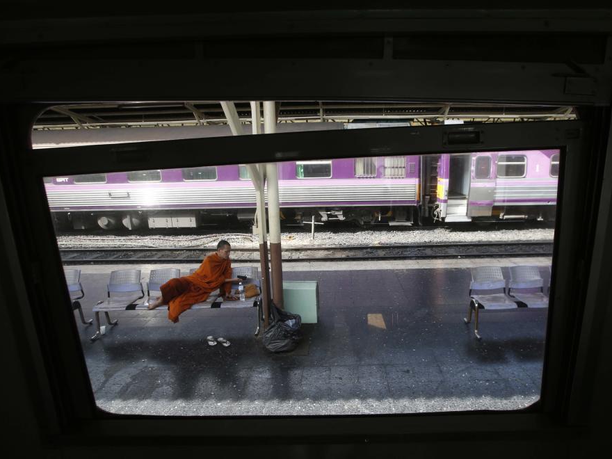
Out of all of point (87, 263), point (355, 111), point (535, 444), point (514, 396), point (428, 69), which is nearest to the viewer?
point (428, 69)

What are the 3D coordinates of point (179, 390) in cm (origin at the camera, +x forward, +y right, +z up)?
(390, -138, -176)

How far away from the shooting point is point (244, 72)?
1.53 m

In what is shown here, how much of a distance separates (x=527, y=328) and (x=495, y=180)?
6.97 meters

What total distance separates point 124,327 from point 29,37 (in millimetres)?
4881

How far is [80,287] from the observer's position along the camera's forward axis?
18.6ft

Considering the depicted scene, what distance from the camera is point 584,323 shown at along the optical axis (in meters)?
1.67

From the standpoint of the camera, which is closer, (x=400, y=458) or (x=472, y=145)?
(x=472, y=145)

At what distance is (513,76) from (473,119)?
229 inches

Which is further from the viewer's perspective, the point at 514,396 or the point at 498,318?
the point at 498,318

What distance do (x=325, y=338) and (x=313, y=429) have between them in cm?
296

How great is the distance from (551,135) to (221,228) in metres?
11.5

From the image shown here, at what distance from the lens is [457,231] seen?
10625 mm

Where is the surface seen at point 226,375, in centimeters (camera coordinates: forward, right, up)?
(413, -92, -169)

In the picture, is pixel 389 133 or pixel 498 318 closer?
pixel 389 133

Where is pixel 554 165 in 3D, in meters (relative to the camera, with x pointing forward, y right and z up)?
(10.61, 7.61, 1.95)

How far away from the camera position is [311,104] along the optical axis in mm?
5444

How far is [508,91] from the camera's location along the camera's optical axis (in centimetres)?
150

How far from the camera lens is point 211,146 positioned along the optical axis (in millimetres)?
1574

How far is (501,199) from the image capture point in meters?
10.8

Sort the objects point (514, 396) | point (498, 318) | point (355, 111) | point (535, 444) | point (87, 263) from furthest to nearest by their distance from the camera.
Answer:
point (87, 263), point (355, 111), point (498, 318), point (514, 396), point (535, 444)

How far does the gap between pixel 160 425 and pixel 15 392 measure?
2.45 feet

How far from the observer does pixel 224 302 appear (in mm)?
5028
